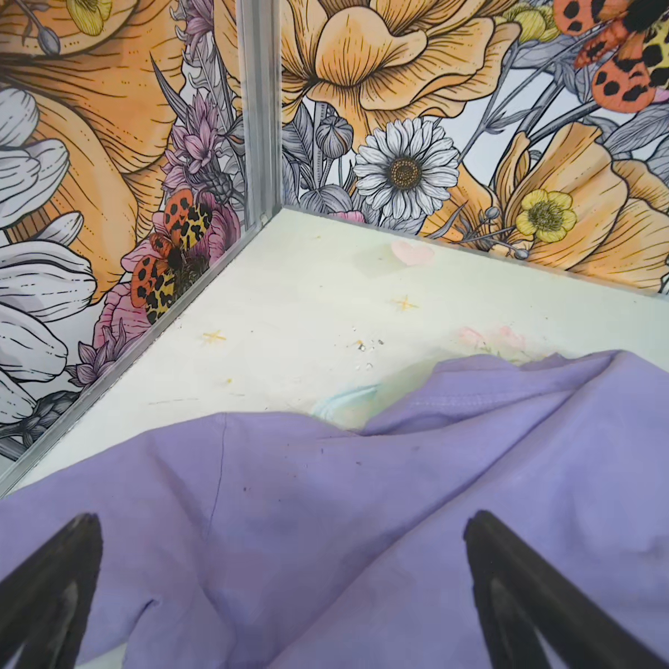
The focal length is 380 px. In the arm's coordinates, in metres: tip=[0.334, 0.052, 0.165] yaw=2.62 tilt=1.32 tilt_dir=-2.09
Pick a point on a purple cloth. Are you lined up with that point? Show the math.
Purple cloth: pixel (285, 549)
Going straight down, the gripper lands at: (282, 650)
Gap right in the image ≈ 0.001 m
Gap up in the image ≈ 0.048 m
Image right, in the arm's axes = (cos(yaw), sin(yaw)) = (cos(2.62), sin(2.62)) = (-0.867, 0.498)
Image up, in the arm's axes = (-sin(yaw), cos(yaw)) = (-0.498, -0.867)
Move = gap right × image right + gap up × image up = 0.001 × (-0.867, 0.498) + 0.048 × (-0.498, -0.867) = (-0.025, -0.041) m
Target = tip + move = (0.334, 0.052) + (-0.025, -0.041) = (0.309, 0.011) m
Distance to move = √((-0.025)² + (-0.041)²) = 0.048 m
Lined up (within 0.02 m)? 0.048 ≥ 0.02, so no
